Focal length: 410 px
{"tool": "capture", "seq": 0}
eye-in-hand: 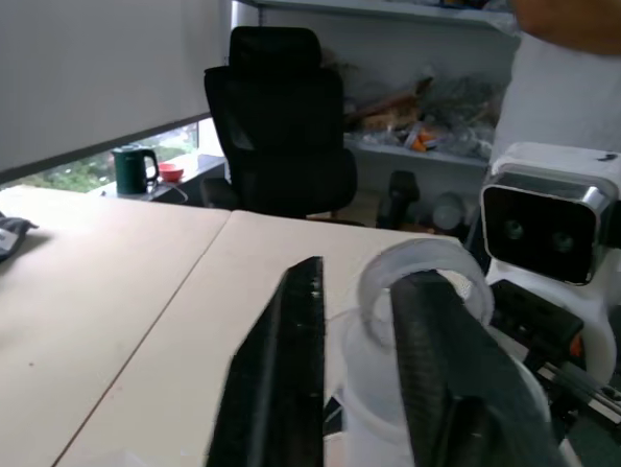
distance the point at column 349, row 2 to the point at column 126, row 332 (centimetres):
127
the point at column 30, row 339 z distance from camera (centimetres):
38
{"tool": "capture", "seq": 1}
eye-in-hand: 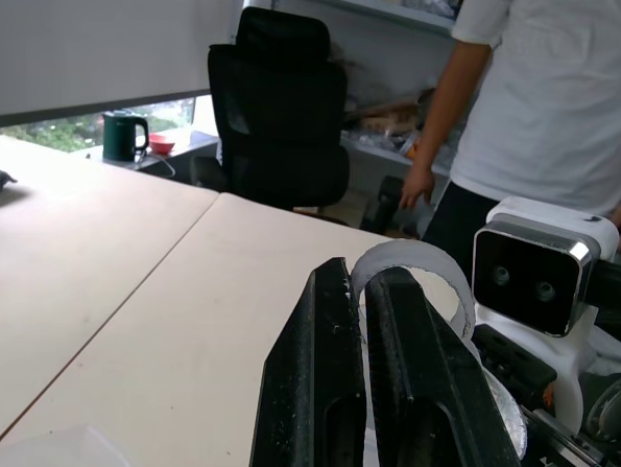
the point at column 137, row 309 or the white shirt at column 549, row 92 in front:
point at column 137, row 309
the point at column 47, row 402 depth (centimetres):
29
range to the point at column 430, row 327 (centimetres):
7
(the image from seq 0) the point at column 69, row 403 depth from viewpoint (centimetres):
32
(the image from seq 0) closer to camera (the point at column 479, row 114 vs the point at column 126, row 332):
point at column 126, row 332
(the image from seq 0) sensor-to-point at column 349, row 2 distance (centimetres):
131
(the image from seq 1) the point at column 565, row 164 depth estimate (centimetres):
83
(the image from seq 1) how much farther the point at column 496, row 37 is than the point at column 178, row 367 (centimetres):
49
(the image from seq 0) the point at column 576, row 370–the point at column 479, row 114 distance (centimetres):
155
